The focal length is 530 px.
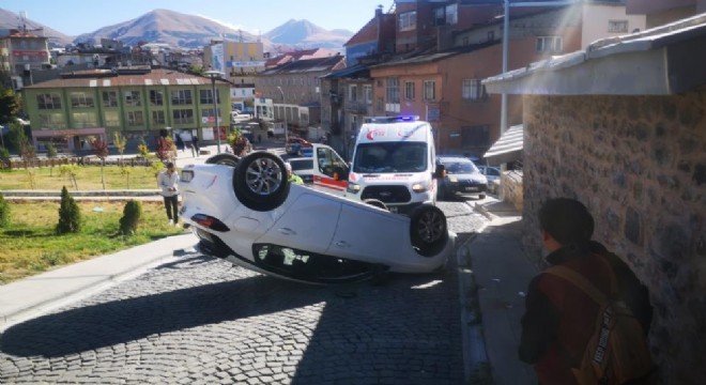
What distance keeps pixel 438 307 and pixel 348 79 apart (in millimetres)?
45806

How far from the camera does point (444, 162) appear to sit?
74.1 ft

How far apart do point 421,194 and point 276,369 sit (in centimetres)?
825

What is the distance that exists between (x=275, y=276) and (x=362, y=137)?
763cm

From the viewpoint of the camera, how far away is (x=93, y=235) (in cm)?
1341

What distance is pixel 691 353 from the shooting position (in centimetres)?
387

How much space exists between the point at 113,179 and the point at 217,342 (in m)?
27.9

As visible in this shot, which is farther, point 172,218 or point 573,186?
point 172,218

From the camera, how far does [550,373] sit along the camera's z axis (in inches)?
119

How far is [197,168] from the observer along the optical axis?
759cm

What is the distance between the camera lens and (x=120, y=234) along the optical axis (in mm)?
13453

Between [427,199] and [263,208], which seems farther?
[427,199]

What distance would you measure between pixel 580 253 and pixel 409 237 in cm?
581

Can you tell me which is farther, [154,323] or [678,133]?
[154,323]

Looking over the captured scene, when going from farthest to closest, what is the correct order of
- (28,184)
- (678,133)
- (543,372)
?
(28,184), (678,133), (543,372)

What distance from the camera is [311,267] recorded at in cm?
823

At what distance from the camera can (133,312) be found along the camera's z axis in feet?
24.9

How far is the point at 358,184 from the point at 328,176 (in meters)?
3.94

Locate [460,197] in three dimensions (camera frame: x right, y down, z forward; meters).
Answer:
(4.21, 0.19, 20.64)

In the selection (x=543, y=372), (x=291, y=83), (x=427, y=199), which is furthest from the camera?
(x=291, y=83)

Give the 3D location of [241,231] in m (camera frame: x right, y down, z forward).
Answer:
(-1.59, 0.55, 7.48)

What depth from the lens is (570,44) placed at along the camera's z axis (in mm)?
36312

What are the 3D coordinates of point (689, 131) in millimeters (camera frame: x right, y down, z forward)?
(2411, -441, 3773)
